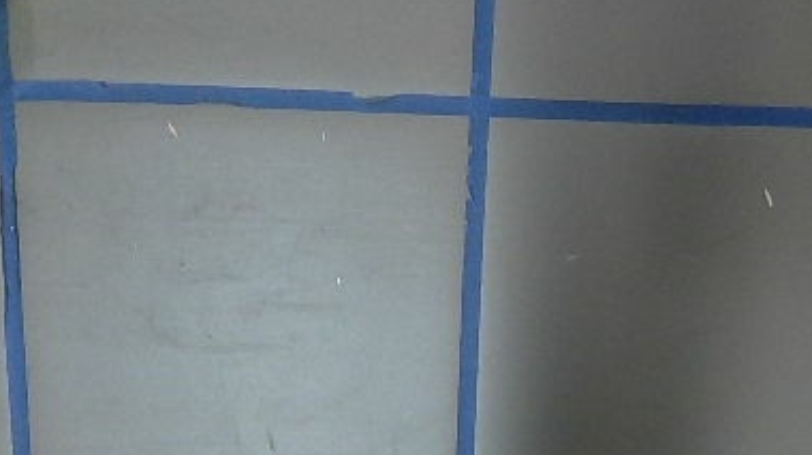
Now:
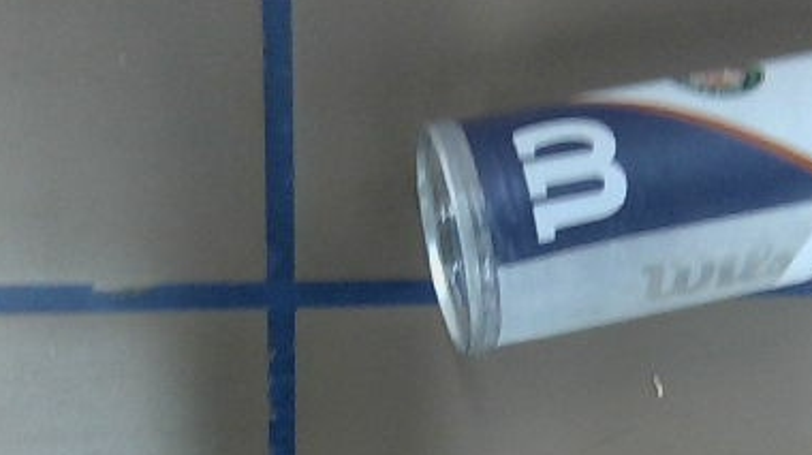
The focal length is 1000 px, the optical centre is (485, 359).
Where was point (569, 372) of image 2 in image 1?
[695, 180]
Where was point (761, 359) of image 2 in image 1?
out of view
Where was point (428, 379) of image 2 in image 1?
[584, 177]
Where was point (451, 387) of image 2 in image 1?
[602, 185]
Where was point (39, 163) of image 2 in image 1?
[327, 3]
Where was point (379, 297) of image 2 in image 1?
[550, 111]
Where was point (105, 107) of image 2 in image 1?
out of view
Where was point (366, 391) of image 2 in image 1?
[538, 184]
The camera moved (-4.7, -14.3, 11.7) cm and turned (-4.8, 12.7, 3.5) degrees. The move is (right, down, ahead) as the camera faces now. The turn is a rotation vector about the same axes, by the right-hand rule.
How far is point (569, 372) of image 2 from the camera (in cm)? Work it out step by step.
Same point in image 1: (695, 180)
Lens distortion: small
With the camera's turn undone = (695, 180) rotated by (4.8, -12.7, -3.5) degrees = (458, 91)
Shift in y = 91 - 372 = -281 px
Pixels from centre = 91 - 359 = -268 px
Depth = (focal length * move down - pixels from centre * move ahead) / shift = (1000 * (-14.3) - (-268) * 11.7) / (-281) = (-14300 - (-3135.6)) / (-281) = -11164.4 / (-281) = 39.7 cm
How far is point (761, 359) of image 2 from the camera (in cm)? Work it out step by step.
Same point in image 1: out of view, so can't triangulate
Depth by eye: about 41.3 cm
